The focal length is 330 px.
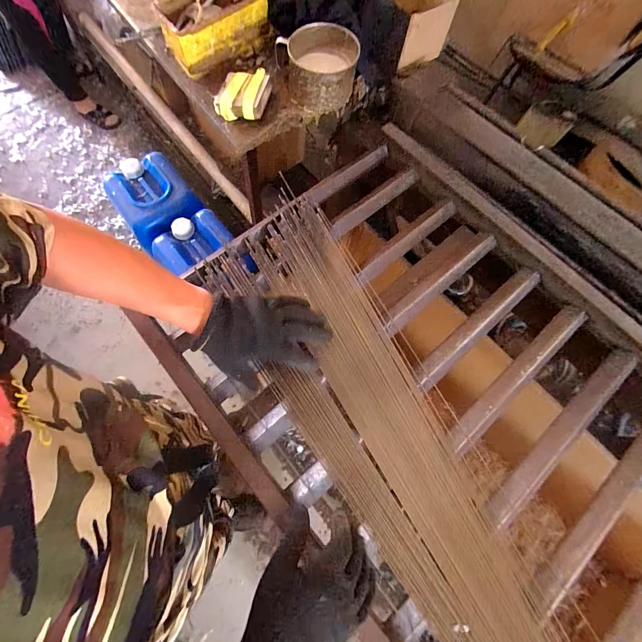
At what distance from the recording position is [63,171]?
4.553 ft

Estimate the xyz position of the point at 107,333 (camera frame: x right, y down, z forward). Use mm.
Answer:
(-853, 46, 1242)

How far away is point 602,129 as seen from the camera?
59.18 inches

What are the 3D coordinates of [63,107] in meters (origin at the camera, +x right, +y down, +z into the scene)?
(-1.273, -1.053, 1.466)

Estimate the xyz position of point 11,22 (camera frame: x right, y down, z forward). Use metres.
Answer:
(-1.393, -1.341, 1.298)

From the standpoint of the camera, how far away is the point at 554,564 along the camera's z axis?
0.484 m

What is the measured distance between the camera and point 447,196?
25.42 inches

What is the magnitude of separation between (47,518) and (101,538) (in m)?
0.052

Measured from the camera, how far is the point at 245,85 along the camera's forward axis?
0.590m

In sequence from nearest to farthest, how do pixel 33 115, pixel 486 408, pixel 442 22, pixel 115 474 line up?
pixel 115 474 < pixel 486 408 < pixel 442 22 < pixel 33 115

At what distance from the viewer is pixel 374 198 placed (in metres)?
0.624

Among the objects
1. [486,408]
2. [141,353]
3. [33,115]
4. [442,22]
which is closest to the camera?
[486,408]

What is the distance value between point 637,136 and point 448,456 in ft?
6.026

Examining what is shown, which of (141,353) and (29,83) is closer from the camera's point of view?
(141,353)

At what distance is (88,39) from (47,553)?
2092mm

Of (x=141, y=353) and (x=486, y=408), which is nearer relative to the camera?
(x=486, y=408)

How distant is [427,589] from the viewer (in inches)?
17.58

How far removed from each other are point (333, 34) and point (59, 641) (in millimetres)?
866

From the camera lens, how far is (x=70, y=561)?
0.210 m

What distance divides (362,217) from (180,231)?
64.3 cm

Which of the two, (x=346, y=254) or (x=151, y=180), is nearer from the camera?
(x=346, y=254)

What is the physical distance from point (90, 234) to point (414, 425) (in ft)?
1.606

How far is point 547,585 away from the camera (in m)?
0.472
